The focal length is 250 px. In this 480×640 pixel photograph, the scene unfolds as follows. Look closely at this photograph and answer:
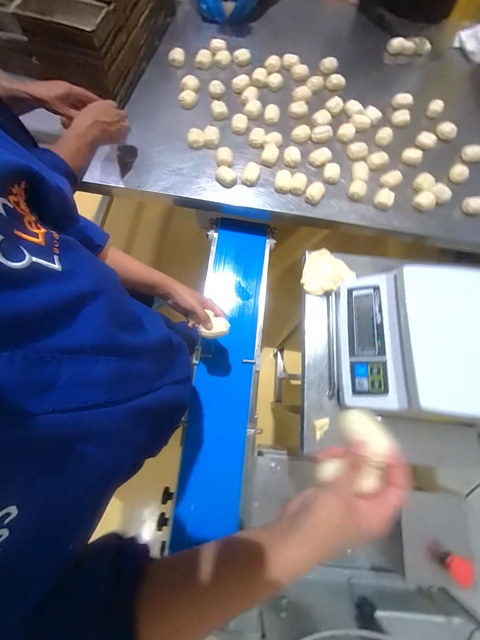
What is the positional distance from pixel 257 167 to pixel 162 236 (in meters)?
0.373

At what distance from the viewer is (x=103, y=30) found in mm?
640

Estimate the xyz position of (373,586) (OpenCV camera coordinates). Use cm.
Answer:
(29.7, 59.2, 55.2)

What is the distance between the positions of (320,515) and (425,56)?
55.78 inches

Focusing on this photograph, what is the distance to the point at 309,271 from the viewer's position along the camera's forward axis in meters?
0.543

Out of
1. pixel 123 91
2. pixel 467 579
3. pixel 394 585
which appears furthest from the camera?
pixel 123 91

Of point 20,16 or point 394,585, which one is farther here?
point 20,16

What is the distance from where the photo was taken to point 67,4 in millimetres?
645

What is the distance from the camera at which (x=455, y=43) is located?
34.66 inches

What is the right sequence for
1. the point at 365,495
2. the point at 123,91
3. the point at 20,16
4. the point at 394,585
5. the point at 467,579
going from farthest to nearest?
1. the point at 123,91
2. the point at 20,16
3. the point at 394,585
4. the point at 467,579
5. the point at 365,495

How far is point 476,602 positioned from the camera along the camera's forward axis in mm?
453

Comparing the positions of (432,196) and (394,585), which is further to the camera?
(432,196)

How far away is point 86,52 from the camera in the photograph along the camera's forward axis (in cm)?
65.0

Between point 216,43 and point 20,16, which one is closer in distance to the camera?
point 20,16

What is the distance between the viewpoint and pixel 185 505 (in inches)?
23.00

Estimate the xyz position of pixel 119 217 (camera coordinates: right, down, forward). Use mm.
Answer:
(-378, -322, 780)

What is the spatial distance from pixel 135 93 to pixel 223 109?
29.5 centimetres

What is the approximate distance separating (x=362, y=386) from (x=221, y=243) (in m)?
0.582

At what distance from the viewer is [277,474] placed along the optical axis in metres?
0.626

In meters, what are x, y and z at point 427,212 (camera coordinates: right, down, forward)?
(0.530, -0.304, 0.704)

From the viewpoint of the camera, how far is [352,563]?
593 mm

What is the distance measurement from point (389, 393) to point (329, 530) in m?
0.241

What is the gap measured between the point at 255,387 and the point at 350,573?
0.467 m
